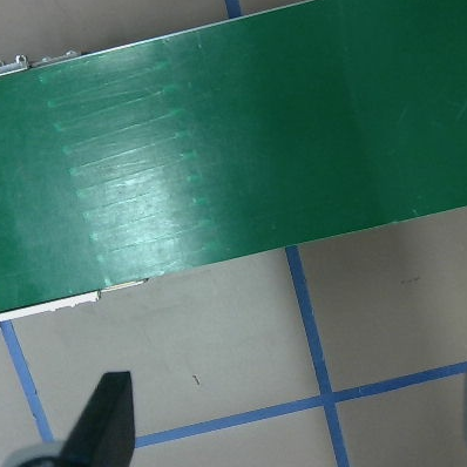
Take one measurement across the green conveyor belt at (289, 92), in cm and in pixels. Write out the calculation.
Actual size ≈ 14.7 cm
Edges: (270, 11), (324, 236)
Size in the image = √((324 − 270)² + (236 − 11)²) = 231 px
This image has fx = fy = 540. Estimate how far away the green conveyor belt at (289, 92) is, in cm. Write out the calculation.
Distance = focal length × actual size ÷ size in the image = 540 × 14.7 ÷ 231 = 34.4 cm
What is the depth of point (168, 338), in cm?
44.5
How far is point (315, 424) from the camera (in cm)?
45.9
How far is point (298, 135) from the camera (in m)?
0.347
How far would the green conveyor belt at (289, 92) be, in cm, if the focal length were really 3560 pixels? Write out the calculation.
Distance = focal length × actual size ÷ size in the image = 3560 × 14.7 ÷ 231 = 226.5 cm
